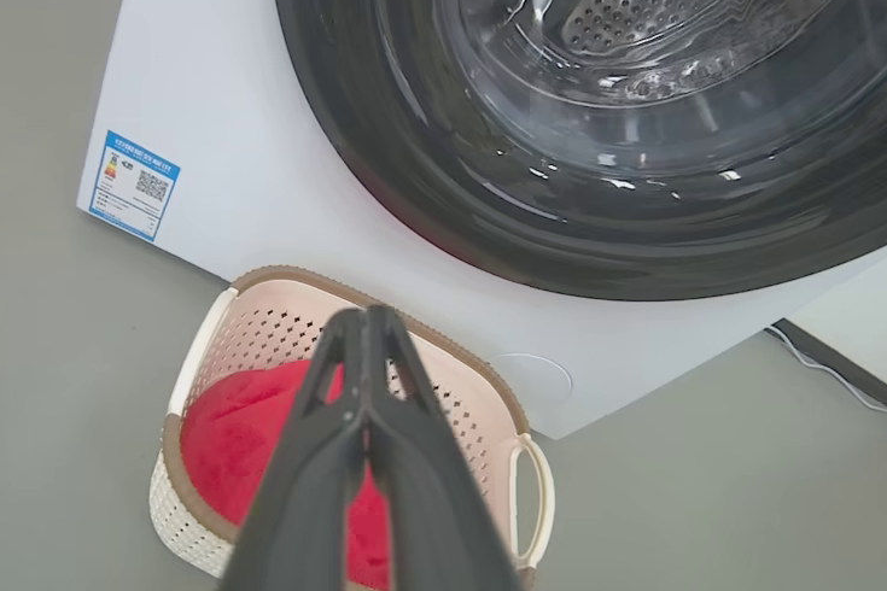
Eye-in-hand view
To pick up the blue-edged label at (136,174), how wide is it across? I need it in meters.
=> 0.075 meters.
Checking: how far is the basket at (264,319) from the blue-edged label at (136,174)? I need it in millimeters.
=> 191 millimeters.
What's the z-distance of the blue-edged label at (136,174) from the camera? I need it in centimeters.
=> 58.4 centimeters.
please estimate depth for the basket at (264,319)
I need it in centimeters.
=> 57.5 centimeters.
